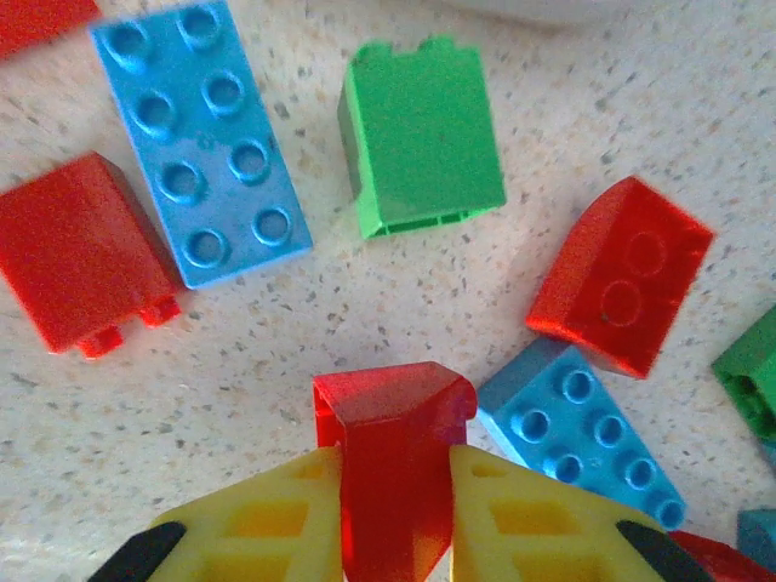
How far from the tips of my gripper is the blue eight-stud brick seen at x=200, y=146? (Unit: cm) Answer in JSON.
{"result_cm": 8.5}
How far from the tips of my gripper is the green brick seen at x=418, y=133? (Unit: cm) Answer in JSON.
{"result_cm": 7.4}
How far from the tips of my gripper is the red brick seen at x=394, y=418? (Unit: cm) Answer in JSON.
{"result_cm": 2.2}
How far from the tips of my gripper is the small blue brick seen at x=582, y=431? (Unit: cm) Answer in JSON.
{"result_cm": 6.4}
